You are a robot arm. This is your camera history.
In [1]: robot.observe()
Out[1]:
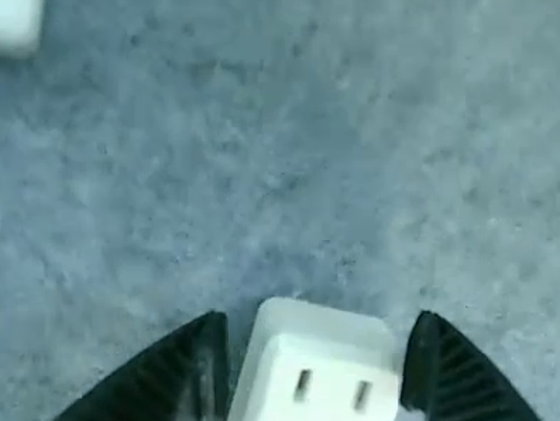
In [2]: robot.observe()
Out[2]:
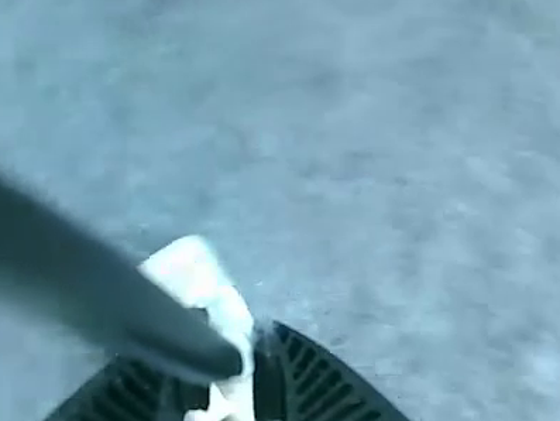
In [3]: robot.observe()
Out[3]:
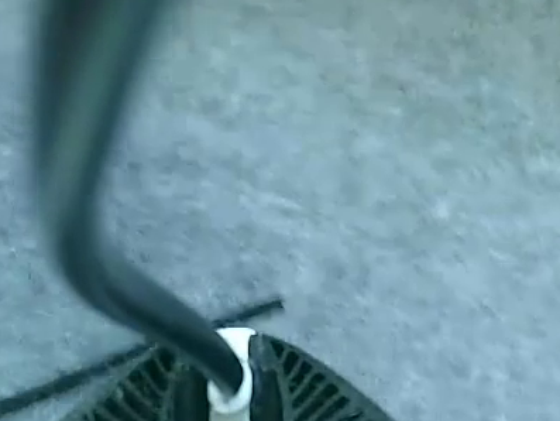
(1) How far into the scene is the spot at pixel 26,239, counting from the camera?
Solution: 0.220 m.
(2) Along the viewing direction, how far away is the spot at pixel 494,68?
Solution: 0.243 m.
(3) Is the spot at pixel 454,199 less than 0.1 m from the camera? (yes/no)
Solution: No.
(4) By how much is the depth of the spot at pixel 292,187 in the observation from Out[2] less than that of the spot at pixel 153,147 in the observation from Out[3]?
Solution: 0.035 m.
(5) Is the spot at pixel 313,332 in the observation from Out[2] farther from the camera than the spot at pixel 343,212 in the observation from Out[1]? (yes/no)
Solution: Yes.
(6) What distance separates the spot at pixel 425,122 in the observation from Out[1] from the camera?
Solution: 0.133 m.
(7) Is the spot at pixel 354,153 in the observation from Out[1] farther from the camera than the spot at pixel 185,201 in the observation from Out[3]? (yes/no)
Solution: No.
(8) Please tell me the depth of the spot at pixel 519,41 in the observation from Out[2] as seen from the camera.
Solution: 0.201 m.
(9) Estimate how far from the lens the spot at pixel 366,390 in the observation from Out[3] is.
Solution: 0.204 m.
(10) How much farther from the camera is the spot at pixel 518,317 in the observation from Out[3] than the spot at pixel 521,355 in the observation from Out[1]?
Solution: 0.066 m.
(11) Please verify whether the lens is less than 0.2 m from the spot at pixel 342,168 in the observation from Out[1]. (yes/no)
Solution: Yes.
